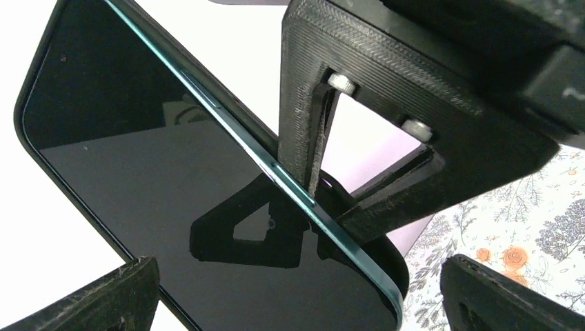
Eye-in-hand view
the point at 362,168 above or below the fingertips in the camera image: Above
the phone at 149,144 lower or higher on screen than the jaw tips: Higher
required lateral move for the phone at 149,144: Left
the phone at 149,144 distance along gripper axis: 2.2 cm
